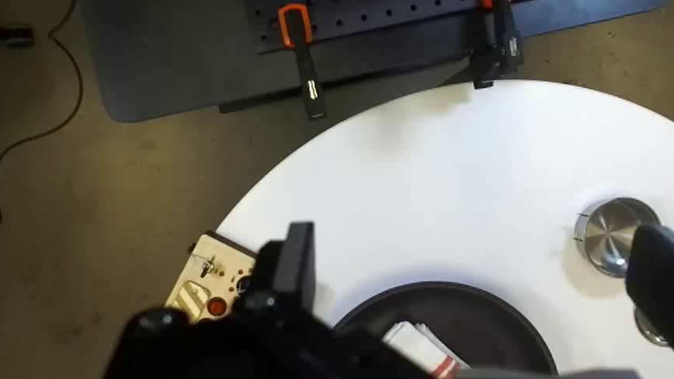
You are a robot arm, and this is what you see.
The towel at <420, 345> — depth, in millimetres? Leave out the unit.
696
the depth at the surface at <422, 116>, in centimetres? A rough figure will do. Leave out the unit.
71
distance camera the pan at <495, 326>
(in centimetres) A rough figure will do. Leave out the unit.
71
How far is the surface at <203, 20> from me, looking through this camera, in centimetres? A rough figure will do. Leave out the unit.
64
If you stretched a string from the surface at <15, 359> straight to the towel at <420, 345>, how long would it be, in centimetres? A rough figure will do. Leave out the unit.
144
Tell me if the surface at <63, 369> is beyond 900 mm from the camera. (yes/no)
Yes
